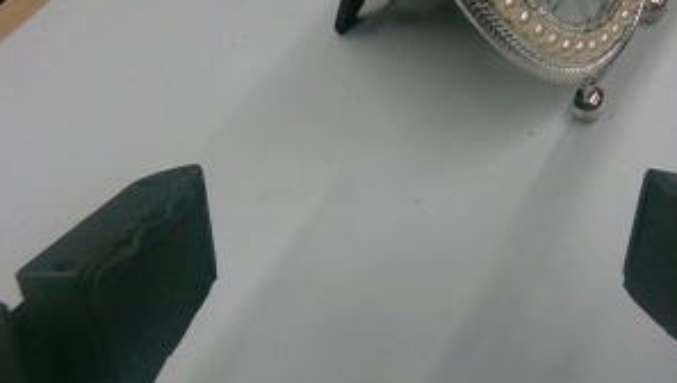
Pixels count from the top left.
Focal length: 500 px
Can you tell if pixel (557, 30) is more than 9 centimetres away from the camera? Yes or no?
yes

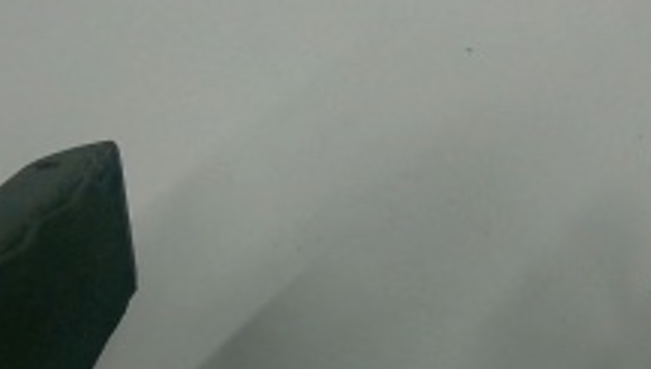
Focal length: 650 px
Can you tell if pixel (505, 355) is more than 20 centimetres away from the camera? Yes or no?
no

